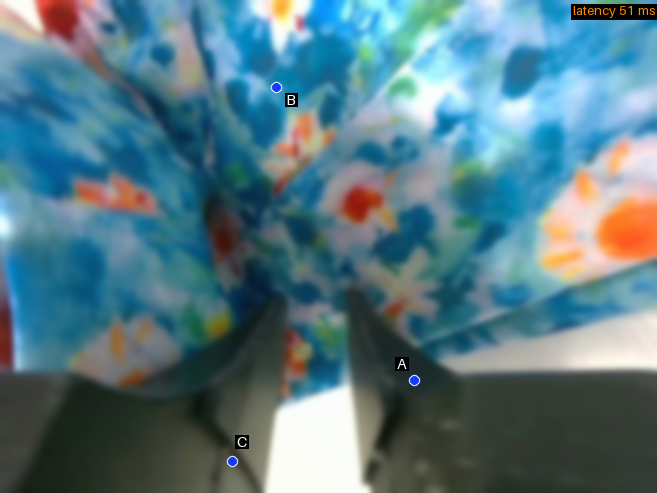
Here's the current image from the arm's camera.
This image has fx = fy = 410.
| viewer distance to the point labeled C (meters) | 0.070 |
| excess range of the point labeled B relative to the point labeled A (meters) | 0.070 |
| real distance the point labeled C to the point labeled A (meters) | 0.035 |
